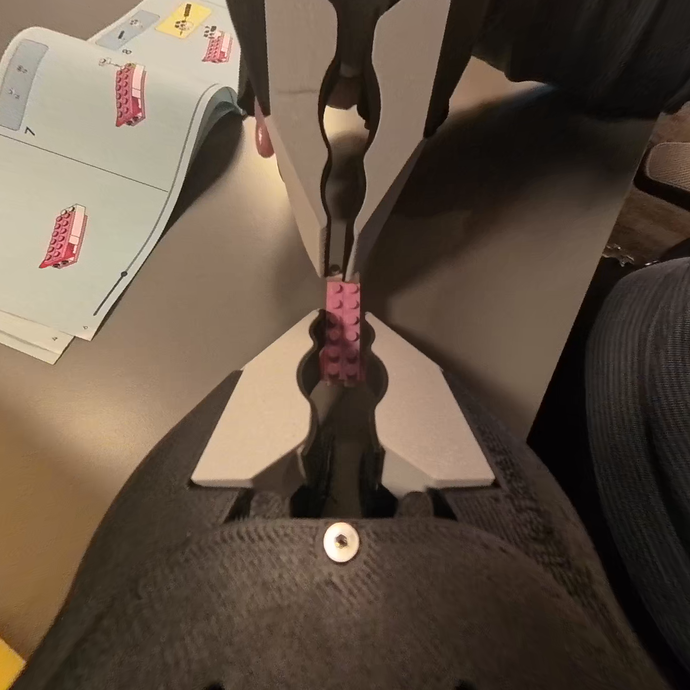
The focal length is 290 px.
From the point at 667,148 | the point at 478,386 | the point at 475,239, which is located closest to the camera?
the point at 478,386

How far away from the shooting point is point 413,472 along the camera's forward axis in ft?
0.216

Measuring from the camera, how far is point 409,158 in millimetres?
116

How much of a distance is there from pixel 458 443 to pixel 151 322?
0.512 ft

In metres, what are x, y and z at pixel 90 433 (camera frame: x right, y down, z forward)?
(-0.117, 0.041, 0.132)

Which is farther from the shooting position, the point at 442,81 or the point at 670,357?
the point at 670,357

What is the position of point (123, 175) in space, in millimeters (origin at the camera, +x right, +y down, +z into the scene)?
(-131, -100, 171)

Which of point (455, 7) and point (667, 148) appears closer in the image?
point (455, 7)

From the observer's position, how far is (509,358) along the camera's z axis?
0.160 m

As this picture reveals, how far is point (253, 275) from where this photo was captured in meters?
0.164

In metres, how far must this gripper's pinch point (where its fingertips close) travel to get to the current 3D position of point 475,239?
0.102

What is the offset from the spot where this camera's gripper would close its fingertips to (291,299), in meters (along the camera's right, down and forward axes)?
(-0.030, -0.010, 0.009)

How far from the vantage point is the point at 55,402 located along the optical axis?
0.135 m

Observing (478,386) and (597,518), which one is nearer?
(478,386)

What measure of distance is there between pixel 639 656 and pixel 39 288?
242 mm

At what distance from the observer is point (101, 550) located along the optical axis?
5.2 cm

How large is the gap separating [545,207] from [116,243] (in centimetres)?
26.9

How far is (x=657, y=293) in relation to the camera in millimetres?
214

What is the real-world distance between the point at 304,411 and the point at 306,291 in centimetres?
9.7

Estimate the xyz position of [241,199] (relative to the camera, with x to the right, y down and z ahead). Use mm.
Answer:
(-64, -90, 180)

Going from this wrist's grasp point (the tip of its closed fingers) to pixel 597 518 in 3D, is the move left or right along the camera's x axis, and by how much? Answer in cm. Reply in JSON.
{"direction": "right", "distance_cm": 16.5}

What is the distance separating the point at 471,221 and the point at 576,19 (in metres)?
0.122

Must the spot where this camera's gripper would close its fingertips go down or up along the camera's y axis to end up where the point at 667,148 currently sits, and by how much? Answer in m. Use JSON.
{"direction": "up", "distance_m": 0.209}

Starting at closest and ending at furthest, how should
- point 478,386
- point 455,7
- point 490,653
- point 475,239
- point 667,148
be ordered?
1. point 490,653
2. point 455,7
3. point 478,386
4. point 475,239
5. point 667,148

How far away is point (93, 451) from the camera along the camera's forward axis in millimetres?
130

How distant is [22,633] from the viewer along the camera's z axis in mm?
109

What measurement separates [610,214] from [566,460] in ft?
0.575
